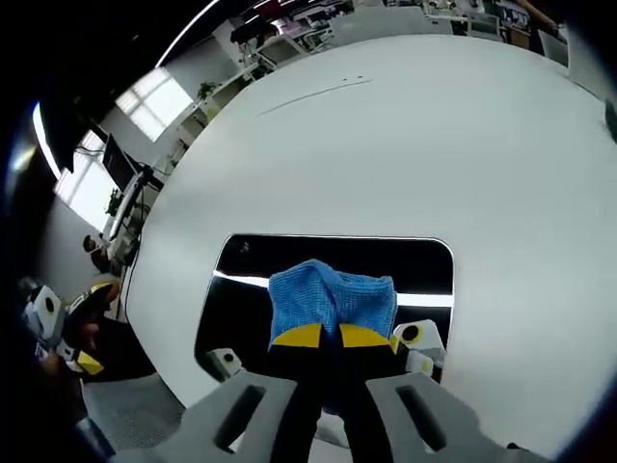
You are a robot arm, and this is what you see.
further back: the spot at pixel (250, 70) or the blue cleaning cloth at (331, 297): The spot at pixel (250, 70).
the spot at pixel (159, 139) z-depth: 316.9 centimetres.
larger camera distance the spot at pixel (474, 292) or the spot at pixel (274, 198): The spot at pixel (274, 198).
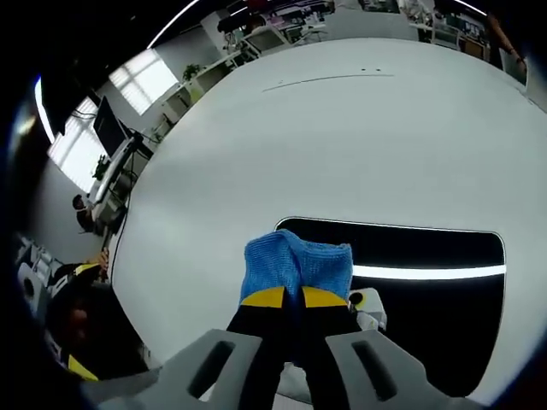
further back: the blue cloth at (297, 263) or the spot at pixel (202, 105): The spot at pixel (202, 105).
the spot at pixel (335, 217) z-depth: 15.2 centimetres.
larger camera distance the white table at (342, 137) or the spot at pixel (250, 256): The white table at (342, 137).
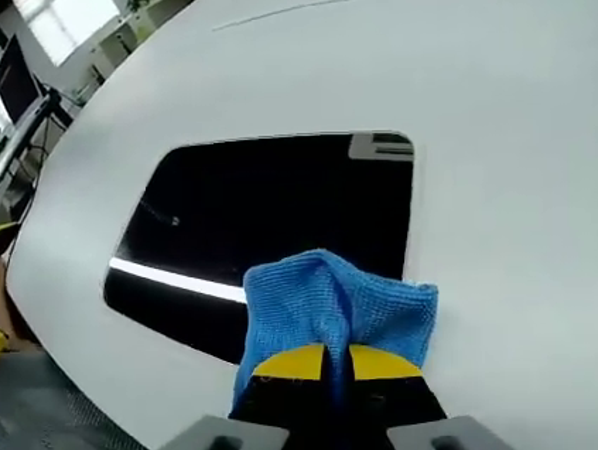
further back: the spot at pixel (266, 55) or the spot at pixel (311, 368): The spot at pixel (266, 55).
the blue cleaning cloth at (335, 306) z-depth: 11.0 centimetres.
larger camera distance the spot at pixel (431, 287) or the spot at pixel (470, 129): The spot at pixel (470, 129).
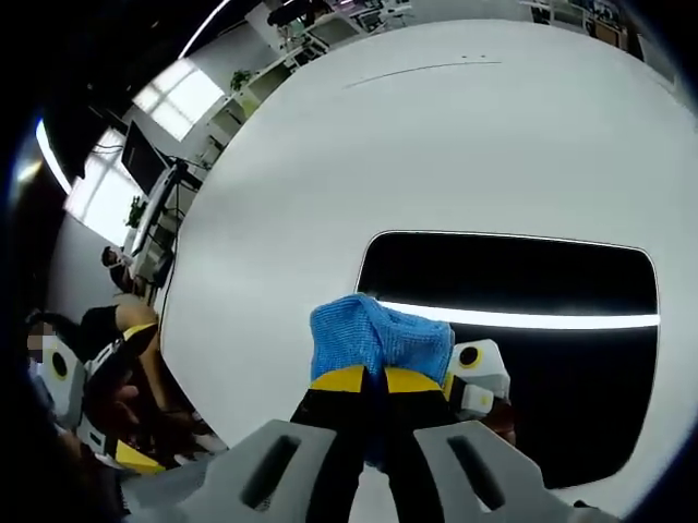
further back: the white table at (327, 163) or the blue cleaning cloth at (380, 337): The white table.
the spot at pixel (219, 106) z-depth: 315.5 centimetres.
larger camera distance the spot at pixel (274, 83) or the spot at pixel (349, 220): The spot at pixel (274, 83).
